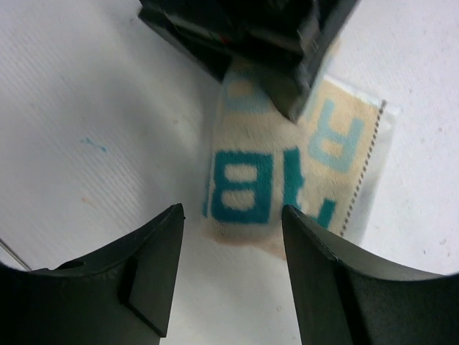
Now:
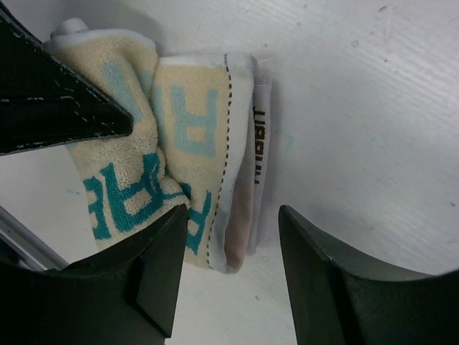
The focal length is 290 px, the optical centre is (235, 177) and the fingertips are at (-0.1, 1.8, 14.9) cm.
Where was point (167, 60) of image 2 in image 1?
[329, 78]
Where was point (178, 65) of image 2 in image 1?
[337, 87]
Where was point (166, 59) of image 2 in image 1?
[328, 77]
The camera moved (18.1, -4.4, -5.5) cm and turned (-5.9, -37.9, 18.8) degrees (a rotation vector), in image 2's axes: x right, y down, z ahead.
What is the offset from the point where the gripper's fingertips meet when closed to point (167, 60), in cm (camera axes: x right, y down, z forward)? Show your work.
Match in image 1: (329, 78)
Lens distortion: small
With the camera's turn undone = (329, 78) rotated by (5.9, 37.9, -18.8) degrees = (586, -121)
Parallax in x = 586 − 167 = 419 px
Pixels from centre = 586 − 235 = 351 px
Depth = (focal length × move right − pixels from centre × move ahead) ÷ parallax = (290 × 18.1 − 351 × (-5.5)) ÷ 419 = (5249 − (-1930.5)) ÷ 419 = 7179.5 ÷ 419 = 17.1 cm
Right of the camera = (x − centre x) × depth ÷ focal length = (167 − 235) × 17.1 ÷ 290 = -4.0 cm
Down from the camera = (y − centre y) × depth ÷ focal length = (60 − 177) × 17.1 ÷ 290 = -6.9 cm
Offset = (right, down, depth) − fingertips = (-4.0, -6.9, 17.1) − (-0.1, 1.8, 14.9) = (-3.9, -8.7, 2.2) cm
Between the fingers? no
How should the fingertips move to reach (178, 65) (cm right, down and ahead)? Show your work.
Match in image 1: (337, 87)
Lens distortion: small
With the camera's turn undone = (337, 87) rotated by (5.9, 37.9, -18.8) degrees = (612, -119)
Parallax in x = 612 − 178 = 434 px
Pixels from centre = 612 − 235 = 377 px
Depth = (focal length × move right − pixels from centre × move ahead) ÷ parallax = (290 × 18.1 − 377 × (-5.5)) ÷ 434 = (5249 − (-2073.5)) ÷ 434 = 7322.5 ÷ 434 = 16.9 cm
Right of the camera = (x − centre x) × depth ÷ focal length = (178 − 235) × 16.9 ÷ 290 = -3.3 cm
Down from the camera = (y − centre y) × depth ÷ focal length = (65 − 177) × 16.9 ÷ 290 = -6.5 cm
Offset = (right, down, depth) − fingertips = (-3.3, -6.5, 16.9) − (-0.1, 1.8, 14.9) = (-3.2, -8.3, 2.0) cm
Between the fingers? no
